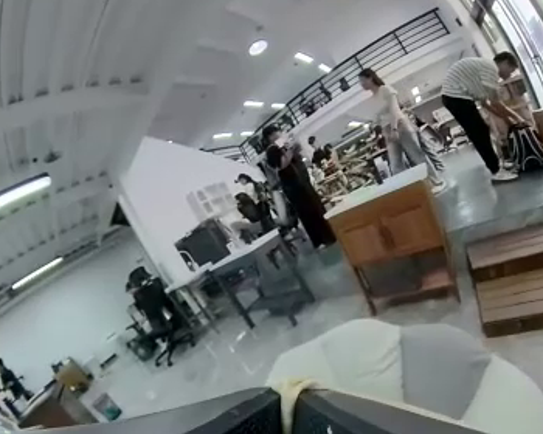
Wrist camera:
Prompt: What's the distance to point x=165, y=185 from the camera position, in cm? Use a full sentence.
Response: Point x=165, y=185 is at a depth of 403.6 centimeters.

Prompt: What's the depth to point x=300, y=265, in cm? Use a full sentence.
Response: From the lens, point x=300, y=265 is about 227.9 centimeters away.

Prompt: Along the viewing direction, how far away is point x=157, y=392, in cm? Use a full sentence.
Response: The z-distance from the camera to point x=157, y=392 is 175.8 centimeters.

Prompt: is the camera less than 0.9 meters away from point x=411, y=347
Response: Yes.

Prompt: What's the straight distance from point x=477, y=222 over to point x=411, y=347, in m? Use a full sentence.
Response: Measured in 3D, the distance from point x=477, y=222 to point x=411, y=347 is 1.174 meters.

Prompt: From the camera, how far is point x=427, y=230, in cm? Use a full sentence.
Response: Relative to the camera, point x=427, y=230 sits at a depth of 103.1 centimeters.

